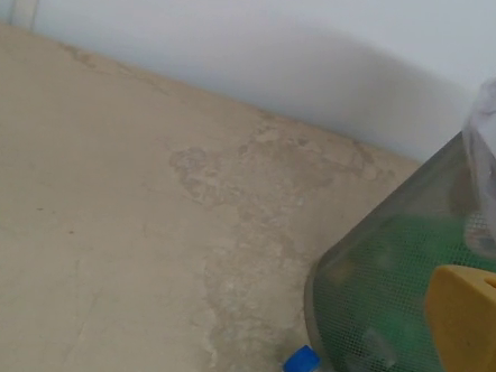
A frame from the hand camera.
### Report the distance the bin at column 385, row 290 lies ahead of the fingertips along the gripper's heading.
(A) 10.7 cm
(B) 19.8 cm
B

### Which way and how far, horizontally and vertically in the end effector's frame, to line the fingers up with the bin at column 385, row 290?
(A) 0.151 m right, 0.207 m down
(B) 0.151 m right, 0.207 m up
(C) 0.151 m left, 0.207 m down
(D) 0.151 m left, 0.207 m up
A

